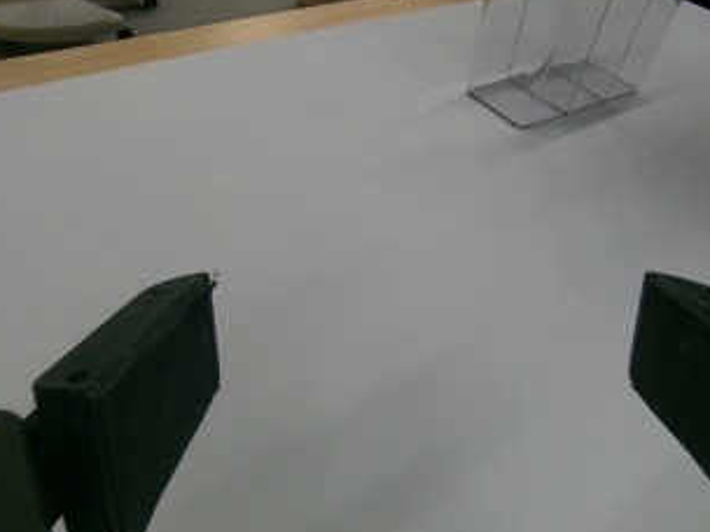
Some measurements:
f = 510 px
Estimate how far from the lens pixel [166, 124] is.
0.306 m.
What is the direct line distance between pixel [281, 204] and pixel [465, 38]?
~0.257 m
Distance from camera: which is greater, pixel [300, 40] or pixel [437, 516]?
My answer is pixel [300, 40].
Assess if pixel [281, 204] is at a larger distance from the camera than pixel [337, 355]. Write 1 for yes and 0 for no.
1
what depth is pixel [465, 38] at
That's 0.417 m.
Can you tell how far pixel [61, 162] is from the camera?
Around 0.276 m.
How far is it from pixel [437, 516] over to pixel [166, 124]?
It comes to 0.261 m.
